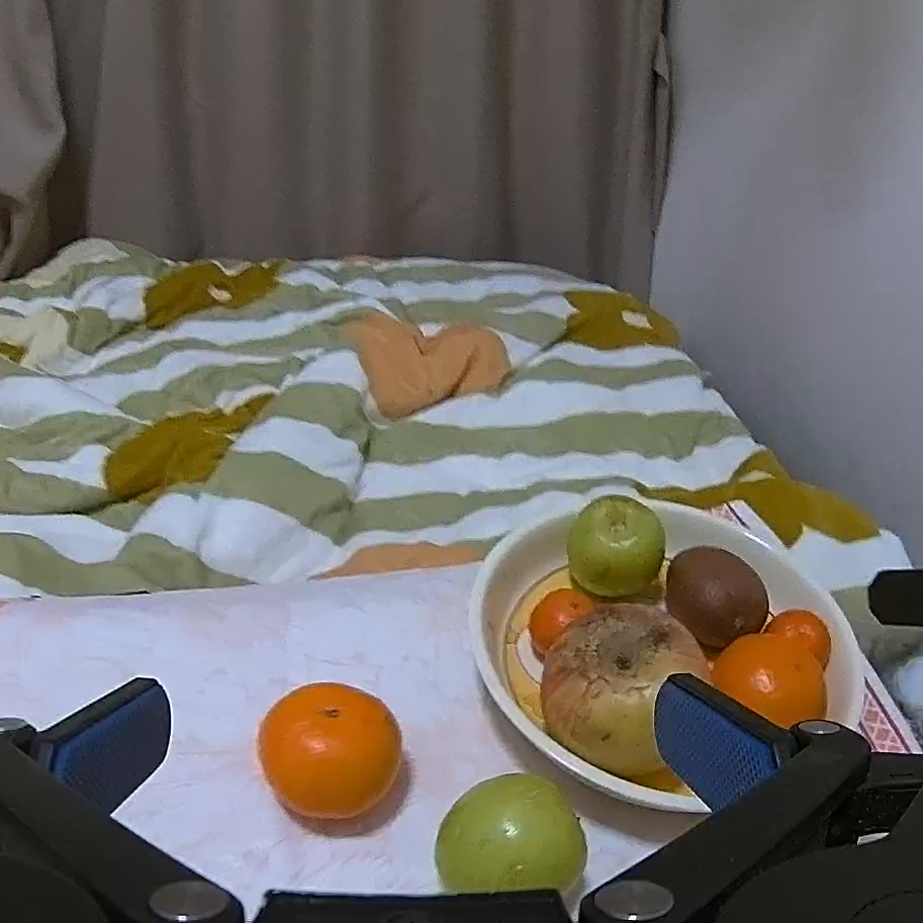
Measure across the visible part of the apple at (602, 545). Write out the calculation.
True size ≈ 5.1 cm
Edge pixels: (567, 545), (664, 545)
Size in pixels = 664 - 567 = 97 px
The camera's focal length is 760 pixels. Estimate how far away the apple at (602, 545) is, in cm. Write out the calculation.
Depth = focal length × true size / size in pixels = 760 × 5.1 / 97 = 40.0 cm
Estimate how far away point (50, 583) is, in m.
0.63
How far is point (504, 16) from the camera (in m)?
1.16
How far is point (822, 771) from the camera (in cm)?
8.3
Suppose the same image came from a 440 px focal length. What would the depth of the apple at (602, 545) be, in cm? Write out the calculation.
Depth = focal length × true size / size in pixels = 440 × 5.1 / 97 = 23.1 cm
